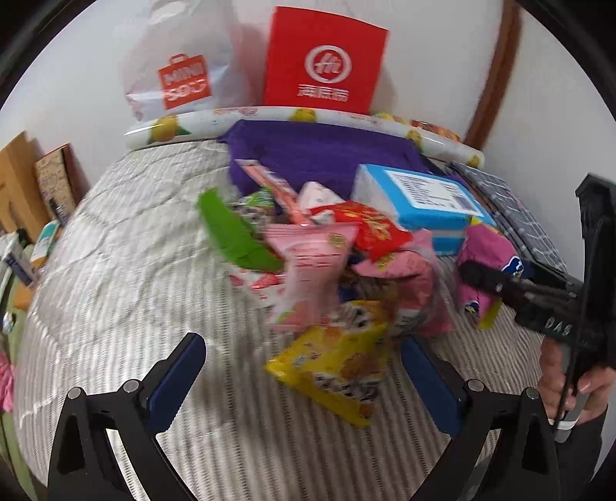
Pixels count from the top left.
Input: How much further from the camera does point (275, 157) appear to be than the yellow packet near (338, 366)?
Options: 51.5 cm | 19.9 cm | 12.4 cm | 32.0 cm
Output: 19.9 cm
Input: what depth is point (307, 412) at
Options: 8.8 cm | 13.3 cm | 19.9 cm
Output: 13.3 cm
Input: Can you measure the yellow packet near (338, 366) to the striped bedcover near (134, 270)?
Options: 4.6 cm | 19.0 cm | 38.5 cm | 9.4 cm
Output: 19.0 cm
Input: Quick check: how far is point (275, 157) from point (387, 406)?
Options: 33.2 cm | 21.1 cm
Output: 33.2 cm
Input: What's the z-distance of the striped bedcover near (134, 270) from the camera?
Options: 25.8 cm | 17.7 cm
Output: 17.7 cm
